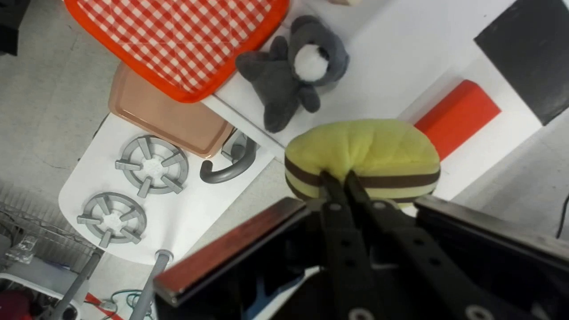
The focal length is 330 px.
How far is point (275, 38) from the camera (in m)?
0.20
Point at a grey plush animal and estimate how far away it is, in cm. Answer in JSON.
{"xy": [277, 86], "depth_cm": 18.8}
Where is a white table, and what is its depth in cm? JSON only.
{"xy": [387, 67], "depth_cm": 21.7}
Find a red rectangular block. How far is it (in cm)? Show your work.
Pixel: (458, 120)
Opposite edges: (441, 100), (471, 136)
Size in the image = sqrt((471 - 441)**2 + (136 - 100)**2) = 47 px
Real size ~ 3.1 cm
Depth = focal length * real size / size in the image = 330 * 3.1 / 47 = 21.8 cm
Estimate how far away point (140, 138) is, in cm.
62.6
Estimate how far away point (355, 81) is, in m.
0.22
